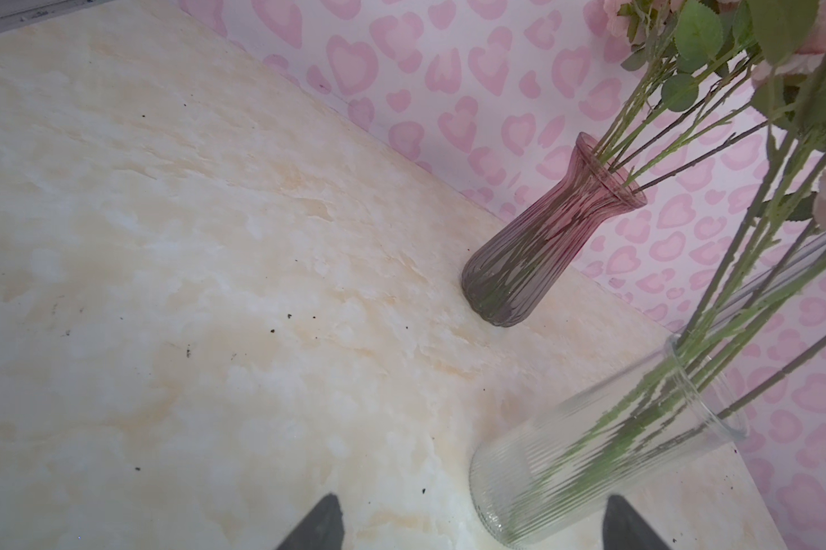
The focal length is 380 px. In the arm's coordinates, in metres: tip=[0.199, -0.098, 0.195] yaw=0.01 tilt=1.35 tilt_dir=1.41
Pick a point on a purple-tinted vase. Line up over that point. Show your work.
Purple-tinted vase: at (544, 244)
Where the gripper would land: below the image
Offset right in the image ≈ 0.153 m
Offset up in the image ≈ 0.309 m
Image right, in the arm's axes = (cos(yaw), sin(yaw)) = (cos(0.01), sin(0.01)) = (1.000, 0.010)
Image up, in the arm's axes = (-sin(yaw), cos(yaw)) = (-0.010, 1.000)
Move = offset right × image right + offset up × image up = 0.153 × (1.000, 0.010) + 0.309 × (-0.010, 1.000) = (0.150, 0.311) m
Target = tip + move = (0.199, -0.098) + (0.150, 0.311) = (0.349, 0.213) m
Distance to move = √(0.150² + 0.311²) = 0.345 m
Already lined up (within 0.02 m)? 0.345 ≥ 0.02, so no
